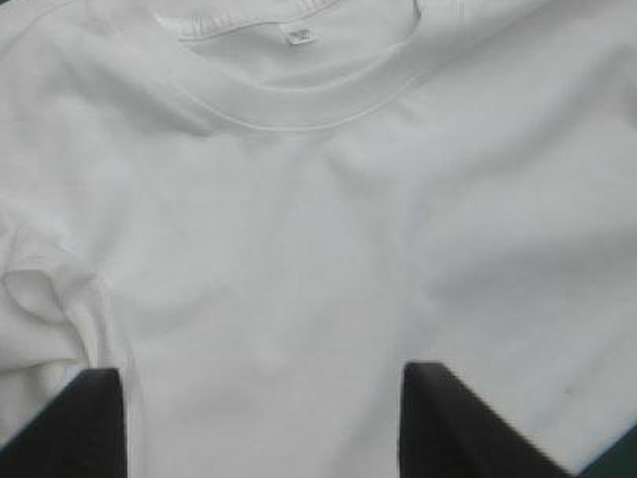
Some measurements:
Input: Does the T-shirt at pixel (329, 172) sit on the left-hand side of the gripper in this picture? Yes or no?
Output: no
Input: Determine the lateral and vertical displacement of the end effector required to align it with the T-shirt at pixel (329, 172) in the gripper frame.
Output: 3.5 cm to the right, 4.1 cm down
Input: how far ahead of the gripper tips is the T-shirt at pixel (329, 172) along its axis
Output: about 25.8 cm
